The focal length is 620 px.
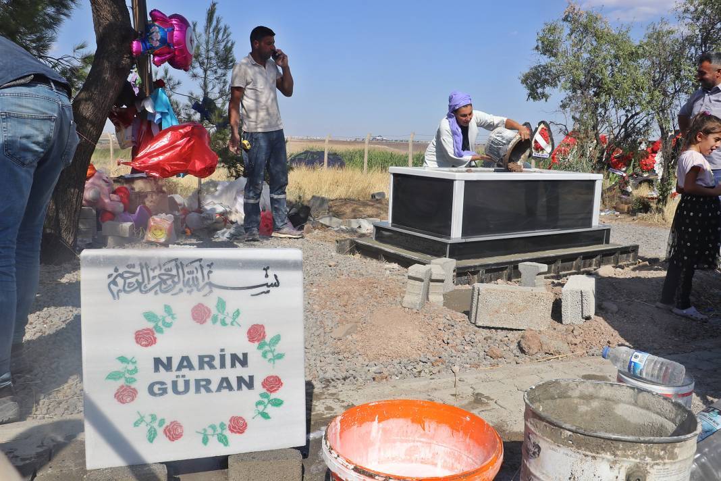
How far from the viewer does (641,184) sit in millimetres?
14688

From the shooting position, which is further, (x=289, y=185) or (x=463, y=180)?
(x=289, y=185)

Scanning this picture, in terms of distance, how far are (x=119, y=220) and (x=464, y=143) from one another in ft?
13.6

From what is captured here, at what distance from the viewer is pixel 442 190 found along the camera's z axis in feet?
21.6

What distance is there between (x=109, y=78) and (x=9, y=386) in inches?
144

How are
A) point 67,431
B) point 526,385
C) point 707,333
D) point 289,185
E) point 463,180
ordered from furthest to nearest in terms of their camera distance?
point 289,185 → point 463,180 → point 707,333 → point 526,385 → point 67,431

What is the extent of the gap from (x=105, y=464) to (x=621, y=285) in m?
5.55

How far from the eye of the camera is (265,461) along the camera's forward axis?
8.13ft

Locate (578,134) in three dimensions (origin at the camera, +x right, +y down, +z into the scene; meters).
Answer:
(5.49, -2.67, 15.52)

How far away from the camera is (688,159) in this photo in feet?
15.6

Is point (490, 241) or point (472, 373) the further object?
point (490, 241)

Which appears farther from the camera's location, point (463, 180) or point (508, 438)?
point (463, 180)

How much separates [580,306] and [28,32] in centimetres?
563

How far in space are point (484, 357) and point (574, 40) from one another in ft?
49.1

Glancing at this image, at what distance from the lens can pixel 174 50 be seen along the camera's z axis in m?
5.45

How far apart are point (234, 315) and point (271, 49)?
209 inches

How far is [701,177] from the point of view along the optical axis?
4.80 m

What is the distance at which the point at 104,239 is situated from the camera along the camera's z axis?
683 cm

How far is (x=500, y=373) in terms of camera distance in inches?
153

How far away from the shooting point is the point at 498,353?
173 inches

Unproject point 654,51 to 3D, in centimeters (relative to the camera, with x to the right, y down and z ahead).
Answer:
(698, -450, 1461)

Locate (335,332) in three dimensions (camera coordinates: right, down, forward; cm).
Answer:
(-19, 69, 462)

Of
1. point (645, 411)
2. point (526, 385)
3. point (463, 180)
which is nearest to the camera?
point (645, 411)
